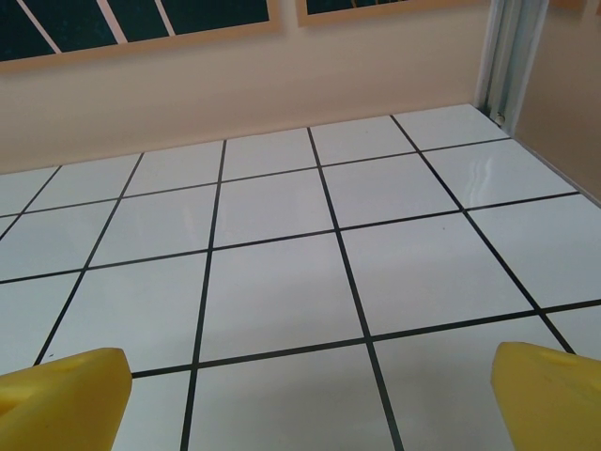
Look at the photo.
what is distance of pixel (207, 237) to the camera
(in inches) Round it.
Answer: 12 inches
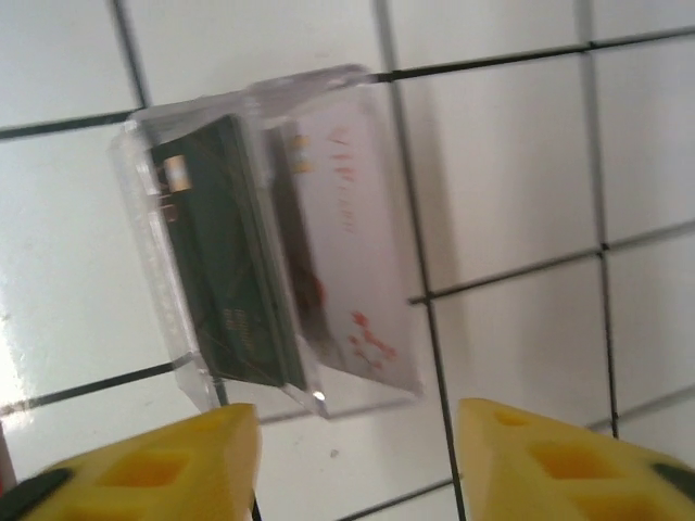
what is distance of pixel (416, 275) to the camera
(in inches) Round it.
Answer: 8 inches
